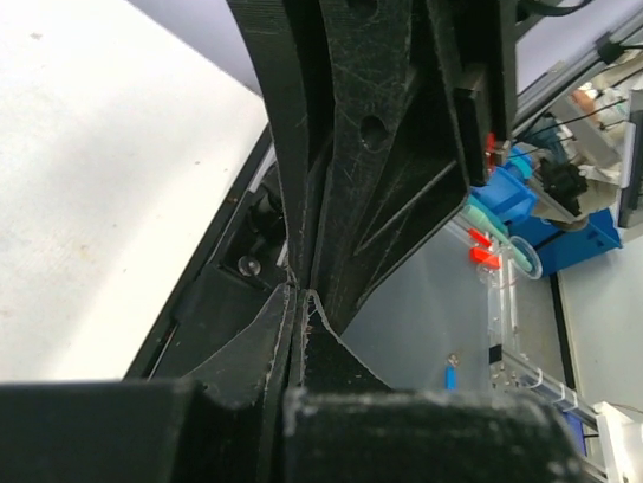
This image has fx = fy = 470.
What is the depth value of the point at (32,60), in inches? 22.6 in from the camera.
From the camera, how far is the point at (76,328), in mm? Maybe 456 mm.
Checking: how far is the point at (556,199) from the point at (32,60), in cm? About 131.3 cm.
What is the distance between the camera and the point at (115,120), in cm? It's about 60.3 cm away.
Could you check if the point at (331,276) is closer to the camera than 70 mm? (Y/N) N.
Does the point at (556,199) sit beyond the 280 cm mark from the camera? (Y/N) N.
